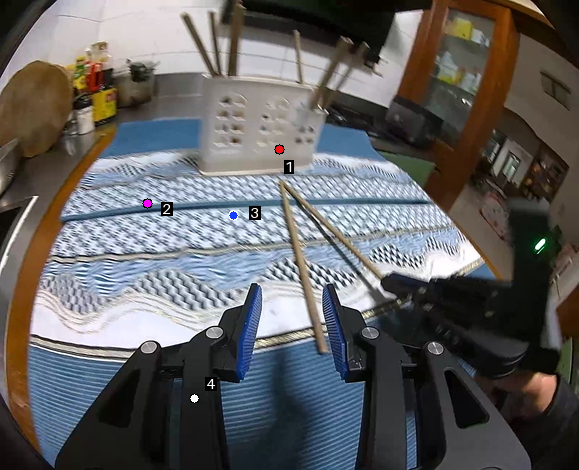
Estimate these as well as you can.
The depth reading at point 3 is 25.6 centimeters.
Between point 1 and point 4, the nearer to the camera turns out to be point 4.
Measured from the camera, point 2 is 23.0 centimeters away.
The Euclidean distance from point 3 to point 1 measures 13.5 centimeters.
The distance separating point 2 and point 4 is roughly 25.2 centimeters.
